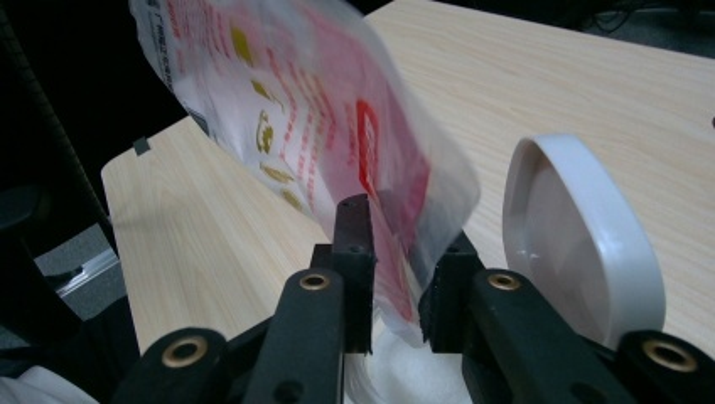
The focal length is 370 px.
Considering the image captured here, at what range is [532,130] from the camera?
0.366 m

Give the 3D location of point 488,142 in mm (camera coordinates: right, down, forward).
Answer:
(133, -60, 370)

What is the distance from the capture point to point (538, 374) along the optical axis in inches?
1.82

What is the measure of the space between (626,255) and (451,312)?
44 millimetres

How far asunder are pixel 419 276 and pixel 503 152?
30.9 centimetres

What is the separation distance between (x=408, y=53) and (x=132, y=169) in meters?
0.426

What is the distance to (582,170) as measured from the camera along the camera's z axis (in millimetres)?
98

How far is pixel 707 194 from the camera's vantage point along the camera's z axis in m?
0.276

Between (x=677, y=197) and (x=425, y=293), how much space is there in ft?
1.005

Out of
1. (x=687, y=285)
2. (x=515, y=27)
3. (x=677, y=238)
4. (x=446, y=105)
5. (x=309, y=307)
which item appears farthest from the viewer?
(x=515, y=27)

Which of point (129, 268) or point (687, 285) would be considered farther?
point (129, 268)

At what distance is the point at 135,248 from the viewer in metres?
0.398

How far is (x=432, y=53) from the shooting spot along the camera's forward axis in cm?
51.4

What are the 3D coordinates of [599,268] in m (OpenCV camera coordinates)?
(0.058, 0.016, 0.088)

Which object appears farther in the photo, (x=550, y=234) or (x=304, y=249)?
(x=304, y=249)

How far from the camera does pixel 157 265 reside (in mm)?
373

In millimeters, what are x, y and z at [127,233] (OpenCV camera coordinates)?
(-265, 36, 420)

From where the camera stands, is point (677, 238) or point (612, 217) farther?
point (677, 238)

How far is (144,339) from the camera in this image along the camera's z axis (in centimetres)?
31.6

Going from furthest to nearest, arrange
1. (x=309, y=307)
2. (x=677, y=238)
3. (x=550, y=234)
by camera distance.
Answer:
1. (x=677, y=238)
2. (x=550, y=234)
3. (x=309, y=307)

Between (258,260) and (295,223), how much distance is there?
50mm

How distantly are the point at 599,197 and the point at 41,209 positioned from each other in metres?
0.534

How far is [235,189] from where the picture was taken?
0.422 m
